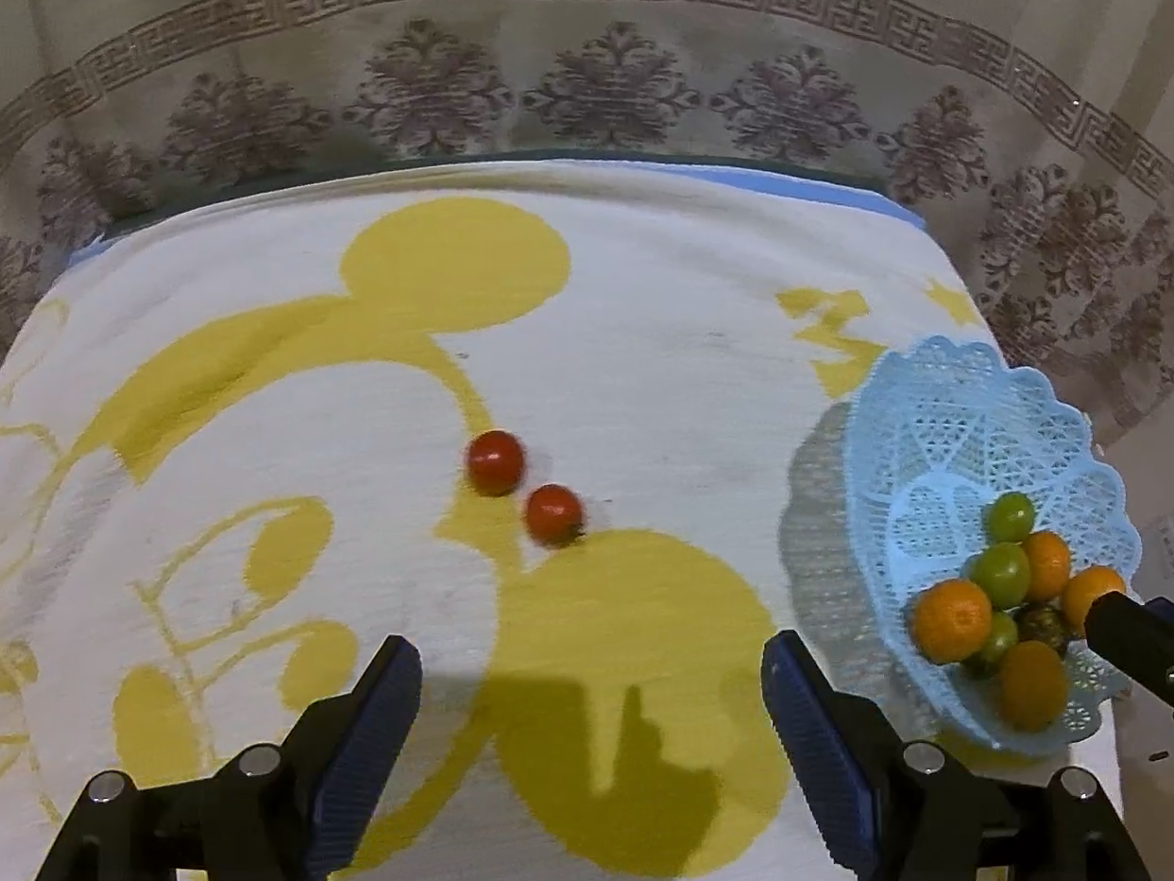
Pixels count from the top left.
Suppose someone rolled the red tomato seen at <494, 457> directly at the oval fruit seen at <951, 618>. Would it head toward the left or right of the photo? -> Right.
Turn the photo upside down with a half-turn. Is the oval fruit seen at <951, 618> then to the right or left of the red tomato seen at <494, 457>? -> Left.
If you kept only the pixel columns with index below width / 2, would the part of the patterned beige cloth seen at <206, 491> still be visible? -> Yes.
